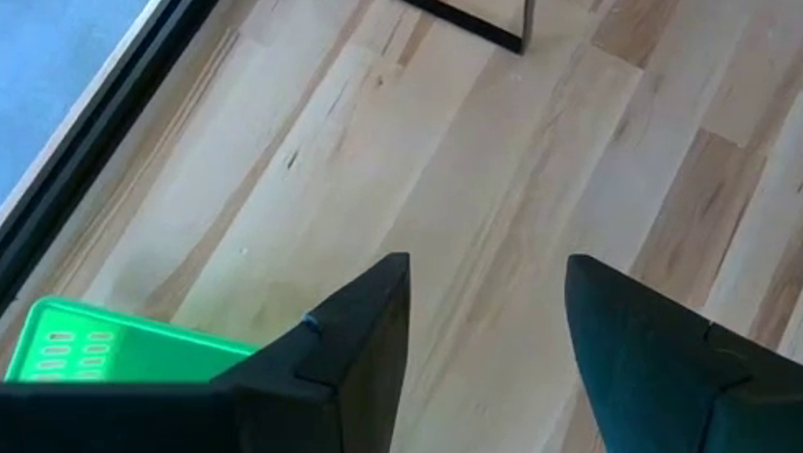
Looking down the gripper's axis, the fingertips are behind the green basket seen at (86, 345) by 15 cm.
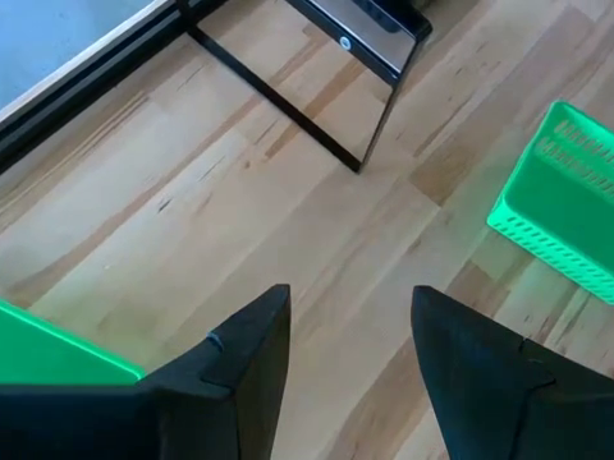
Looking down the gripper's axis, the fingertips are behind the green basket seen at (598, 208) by 26 cm.
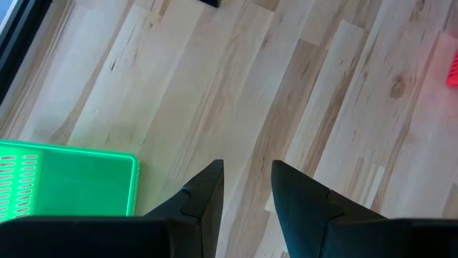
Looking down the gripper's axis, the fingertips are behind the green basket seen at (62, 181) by 16 cm.
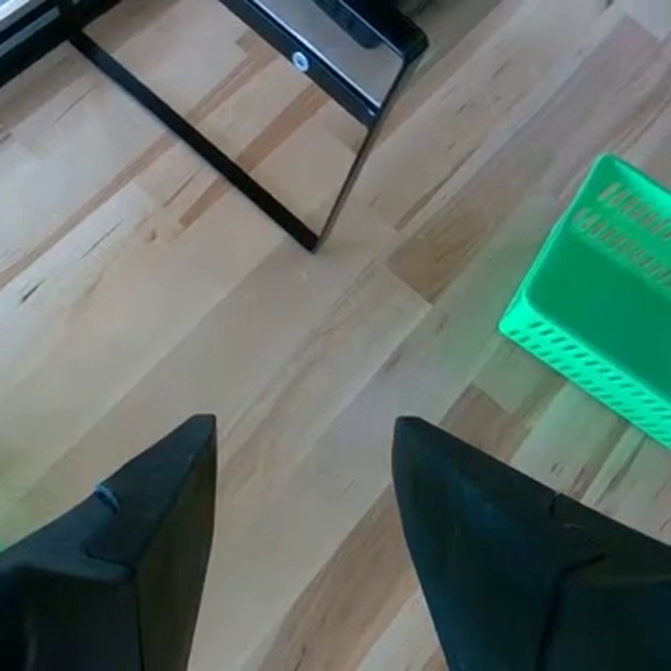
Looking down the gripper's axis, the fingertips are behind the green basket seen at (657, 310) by 26 cm.
